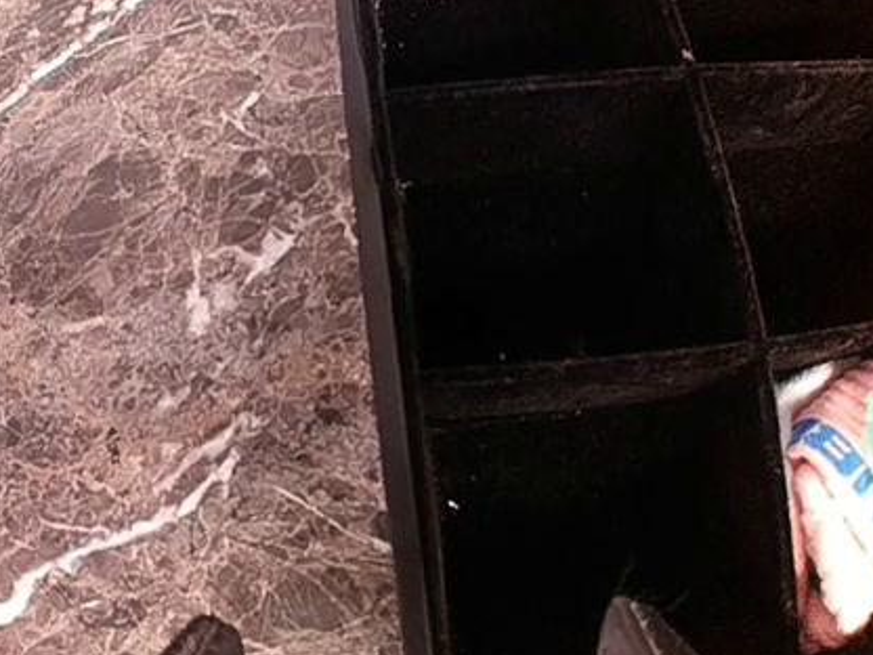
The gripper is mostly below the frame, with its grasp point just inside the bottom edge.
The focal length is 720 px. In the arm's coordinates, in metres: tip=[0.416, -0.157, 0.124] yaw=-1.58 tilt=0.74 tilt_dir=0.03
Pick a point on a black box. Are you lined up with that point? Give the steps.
Black box: at (720, 72)
Spot straight below the gripper: (427, 605)
Gap right in the picture ≈ 0.081 m
Gap up in the picture ≈ 0.124 m
Picture right, in the arm's axes = (cos(yaw), sin(yaw)) = (cos(-1.58), sin(-1.58)) = (-0.009, -1.000)
Picture up, in the arm's axes = (-sin(yaw), cos(yaw)) = (1.000, -0.009)
Move = gap right × picture right + gap up × picture up = 0.081 × (-0.009, -1.000) + 0.124 × (1.000, -0.009) = (0.123, -0.082) m
Goal = tip + move = (0.416, -0.157) + (0.123, -0.082) = (0.539, -0.239) m
Distance to move = √(0.123² + (-0.082)²) = 0.148 m
Lined up (within 0.02 m)? 0.148 ≥ 0.02, so no
